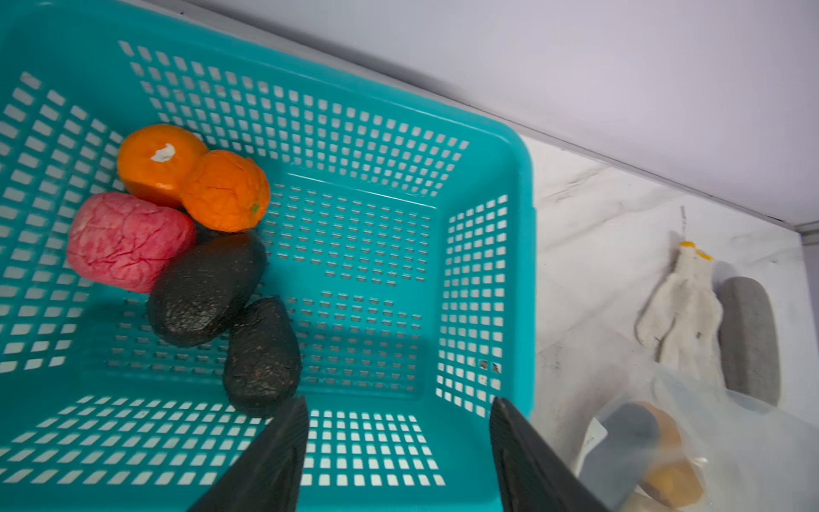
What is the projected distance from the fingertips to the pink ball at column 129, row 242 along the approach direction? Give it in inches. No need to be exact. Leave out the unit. 5
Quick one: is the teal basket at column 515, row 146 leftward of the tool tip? Nope
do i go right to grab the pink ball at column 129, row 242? Nope
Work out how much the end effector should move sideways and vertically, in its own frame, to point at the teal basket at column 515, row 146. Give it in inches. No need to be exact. right 4, up 2
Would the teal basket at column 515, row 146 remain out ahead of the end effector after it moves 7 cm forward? Yep
